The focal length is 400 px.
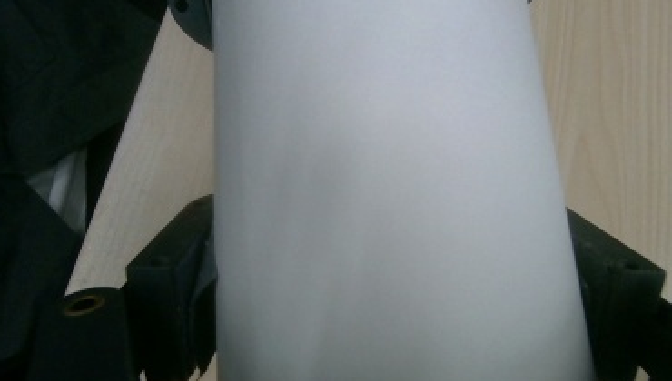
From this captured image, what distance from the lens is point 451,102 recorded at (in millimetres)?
64

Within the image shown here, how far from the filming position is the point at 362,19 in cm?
6.5

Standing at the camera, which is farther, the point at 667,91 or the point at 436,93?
the point at 667,91

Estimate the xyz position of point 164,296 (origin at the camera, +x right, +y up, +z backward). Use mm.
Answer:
(-28, -17, -64)

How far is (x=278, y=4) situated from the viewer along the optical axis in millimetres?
68

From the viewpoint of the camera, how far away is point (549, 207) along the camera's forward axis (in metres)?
0.068

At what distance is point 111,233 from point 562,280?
0.169 m

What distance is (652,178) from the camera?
246 millimetres

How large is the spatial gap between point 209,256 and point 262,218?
1.5 cm

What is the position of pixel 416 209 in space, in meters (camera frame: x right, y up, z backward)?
(0.012, -0.003, -0.061)

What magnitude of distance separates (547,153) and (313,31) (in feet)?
0.152

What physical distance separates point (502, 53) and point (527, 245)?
3.4cm

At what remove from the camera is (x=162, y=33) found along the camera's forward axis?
0.605 ft

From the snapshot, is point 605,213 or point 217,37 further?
point 605,213

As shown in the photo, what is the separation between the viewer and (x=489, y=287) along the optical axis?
6.0 cm

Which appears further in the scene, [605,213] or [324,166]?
[605,213]

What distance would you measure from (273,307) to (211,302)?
15 mm

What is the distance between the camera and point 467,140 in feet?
0.209

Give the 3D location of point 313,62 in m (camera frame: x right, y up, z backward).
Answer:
(-0.004, 0.021, -0.065)

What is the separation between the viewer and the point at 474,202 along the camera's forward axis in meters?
0.062
